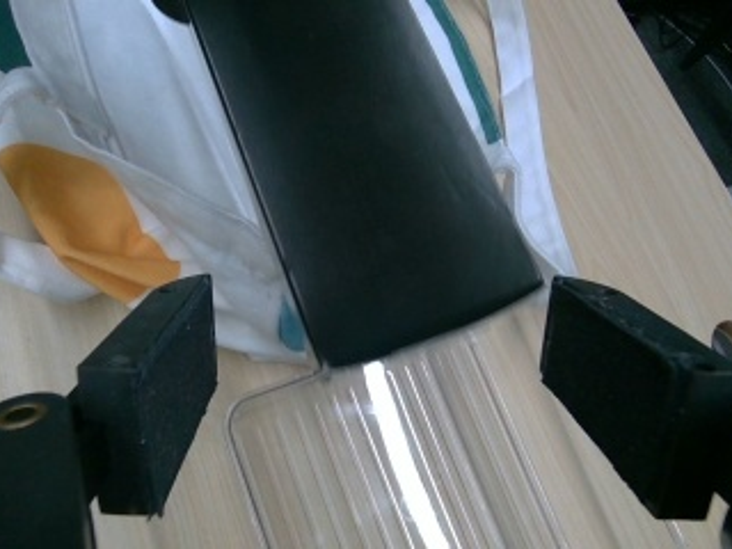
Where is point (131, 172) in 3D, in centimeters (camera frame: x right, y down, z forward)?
(-8.7, -3.8, 17.8)

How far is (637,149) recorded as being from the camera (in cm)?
39.9

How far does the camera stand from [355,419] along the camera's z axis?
0.255 metres

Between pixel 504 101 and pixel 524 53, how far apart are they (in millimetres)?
47

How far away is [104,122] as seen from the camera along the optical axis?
211mm

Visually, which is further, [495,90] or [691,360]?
[495,90]

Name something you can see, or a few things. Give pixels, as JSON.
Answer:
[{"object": "clear ribbed plastic tray", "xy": [424, 456]}]

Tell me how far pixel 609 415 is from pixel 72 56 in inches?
9.98

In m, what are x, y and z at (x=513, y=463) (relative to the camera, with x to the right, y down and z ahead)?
(0.080, 0.103, 0.277)

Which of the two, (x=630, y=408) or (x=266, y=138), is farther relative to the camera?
(x=266, y=138)

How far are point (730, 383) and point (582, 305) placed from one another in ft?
0.083

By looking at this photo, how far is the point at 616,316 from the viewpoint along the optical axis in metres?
0.083

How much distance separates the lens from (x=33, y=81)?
0.181 metres

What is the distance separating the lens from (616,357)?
82 mm

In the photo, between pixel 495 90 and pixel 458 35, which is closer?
pixel 458 35

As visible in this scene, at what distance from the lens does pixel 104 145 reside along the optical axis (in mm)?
201

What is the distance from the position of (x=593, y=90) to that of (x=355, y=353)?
0.395 meters

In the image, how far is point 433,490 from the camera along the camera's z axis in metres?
0.257
